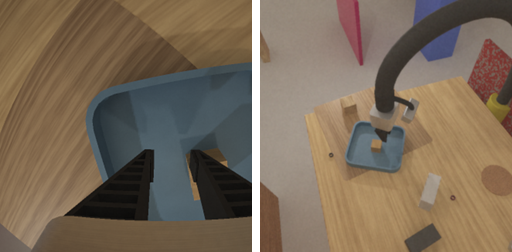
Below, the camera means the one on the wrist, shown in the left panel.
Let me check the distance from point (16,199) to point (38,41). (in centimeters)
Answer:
~18.7 cm
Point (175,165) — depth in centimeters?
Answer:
~18.1 cm
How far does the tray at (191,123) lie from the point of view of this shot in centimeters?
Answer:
~17.0 cm
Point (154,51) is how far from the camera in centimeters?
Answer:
~16.5 cm
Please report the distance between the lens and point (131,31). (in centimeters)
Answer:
~16.5 cm
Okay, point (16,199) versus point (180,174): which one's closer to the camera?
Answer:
point (180,174)
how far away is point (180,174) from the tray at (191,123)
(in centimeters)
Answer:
~4.9 cm
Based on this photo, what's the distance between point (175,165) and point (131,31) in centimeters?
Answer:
~12.5 cm
